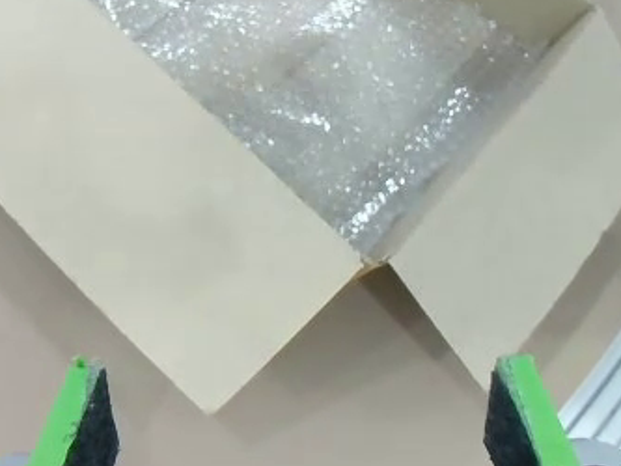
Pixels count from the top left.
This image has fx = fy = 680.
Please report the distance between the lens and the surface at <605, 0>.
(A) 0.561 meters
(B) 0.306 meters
A
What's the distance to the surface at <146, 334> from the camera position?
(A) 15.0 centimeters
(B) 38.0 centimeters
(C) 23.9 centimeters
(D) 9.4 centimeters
B
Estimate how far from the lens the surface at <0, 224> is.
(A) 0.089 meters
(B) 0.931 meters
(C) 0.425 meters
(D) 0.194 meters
C
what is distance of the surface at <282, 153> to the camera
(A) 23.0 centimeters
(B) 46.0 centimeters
B
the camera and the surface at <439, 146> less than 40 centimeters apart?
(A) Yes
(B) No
B
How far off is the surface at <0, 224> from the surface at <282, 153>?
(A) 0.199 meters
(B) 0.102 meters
A
